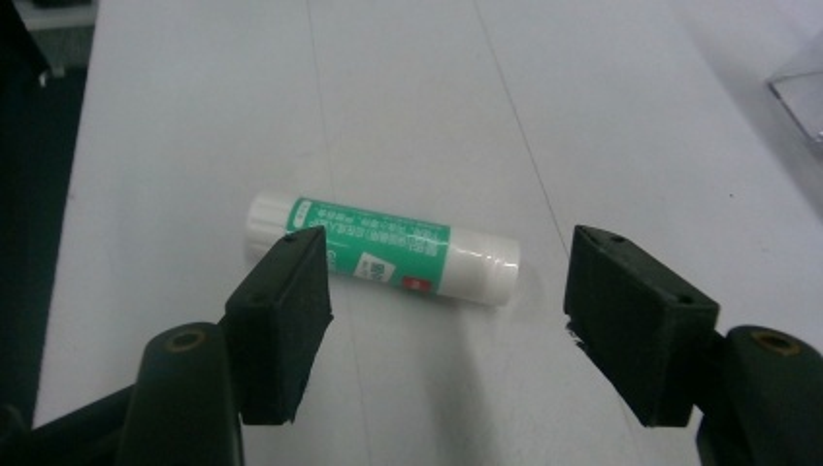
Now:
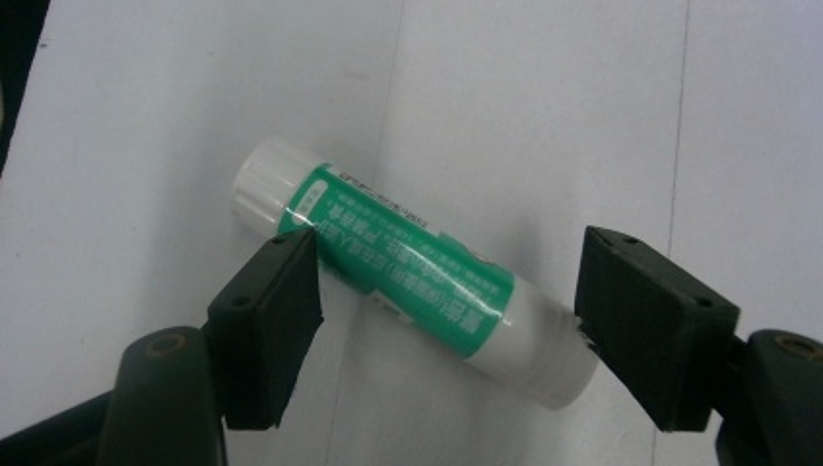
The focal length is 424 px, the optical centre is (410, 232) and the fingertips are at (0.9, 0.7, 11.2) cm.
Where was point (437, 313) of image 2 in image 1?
[408, 251]
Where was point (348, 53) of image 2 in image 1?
[294, 140]
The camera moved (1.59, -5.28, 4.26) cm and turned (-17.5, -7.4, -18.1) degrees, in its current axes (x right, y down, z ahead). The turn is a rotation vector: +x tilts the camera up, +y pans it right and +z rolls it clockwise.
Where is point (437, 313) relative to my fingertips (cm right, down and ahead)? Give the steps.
Match in image 1: (408, 251)
Lens distortion: small
With the camera's turn undone = (408, 251) rotated by (17.5, 7.4, 18.1) degrees = (478, 128)
Parallax in y = 128 - 313 = -185 px
Pixels from centre = 128 - 232 = -104 px
Depth = (focal length * move down - pixels from centre * move ahead) / parallax = (424 * (-5.28) - (-104) * 4.26) / (-185) = (-2238.72 - (-443.04)) / (-185) = -1795.68 / (-185) = 9.7 cm
Right of the camera = (x - centre x) * depth / focal length = (437 - 410) * 9.7 / 424 = 0.6 cm
Down from the camera = (y - centre y) * depth / focal length = (313 - 232) * 9.7 / 424 = 1.9 cm
From the fingertips = (right, down, depth) - fingertips = (0.6, 1.9, 9.7) - (0.9, 0.7, 11.2) = (-0.3, 1.2, -1.5) cm
Between the fingers? yes
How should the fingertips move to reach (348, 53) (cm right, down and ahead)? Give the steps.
Match in image 1: (294, 140)
Lens distortion: small
With the camera's turn undone = (294, 140) rotated by (17.5, 7.4, 18.1) degrees = (399, -32)
Parallax in y = -32 - 53 = -85 px
Pixels from centre = -32 - 232 = -264 px
Depth = (focal length * move down - pixels from centre * move ahead) / parallax = (424 * (-5.28) - (-264) * 4.26) / (-85) = (-2238.72 - (-1124.64)) / (-85) = -1114.08 / (-85) = 13.1 cm
Right of the camera = (x - centre x) * depth / focal length = (348 - 410) * 13.1 / 424 = -1.9 cm
Down from the camera = (y - centre y) * depth / focal length = (53 - 232) * 13.1 / 424 = -5.5 cm
From the fingertips = (right, down, depth) - fingertips = (-1.9, -5.5, 13.1) - (0.9, 0.7, 11.2) = (-2.8, -6.2, 1.9) cm
Between the fingers? no
